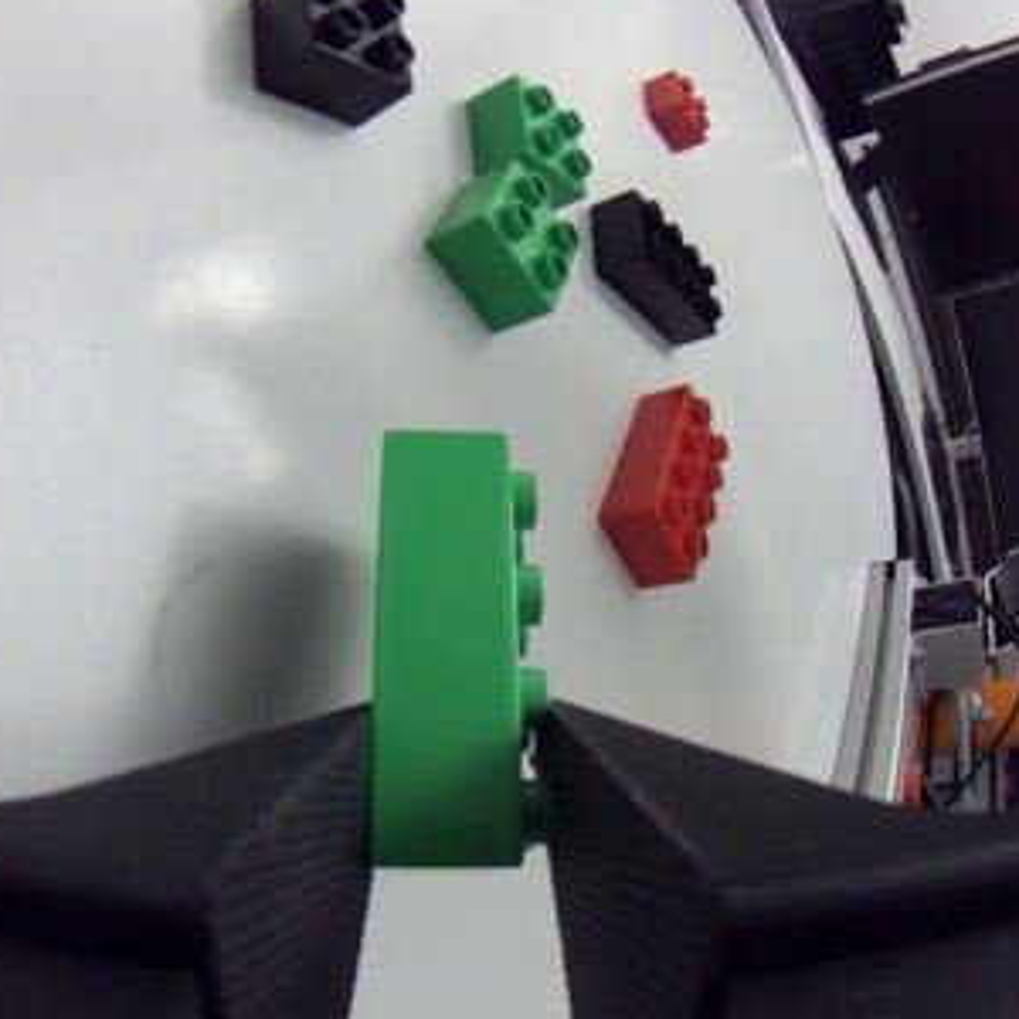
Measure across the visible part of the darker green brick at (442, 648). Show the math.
Actual span ≈ 2.1 cm
Edges: (375, 648), (524, 648)
Apparent span = 524 - 375 = 149 px
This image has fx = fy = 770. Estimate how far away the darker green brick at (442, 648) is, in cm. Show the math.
Depth = focal length × actual span / apparent span = 770 × 2.1 / 149 = 10.9 cm
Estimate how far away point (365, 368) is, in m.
0.16
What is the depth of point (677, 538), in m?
0.22
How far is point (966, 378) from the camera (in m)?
1.54
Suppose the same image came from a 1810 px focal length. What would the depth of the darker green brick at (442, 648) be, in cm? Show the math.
Depth = focal length × actual span / apparent span = 1810 × 2.1 / 149 = 25.5 cm
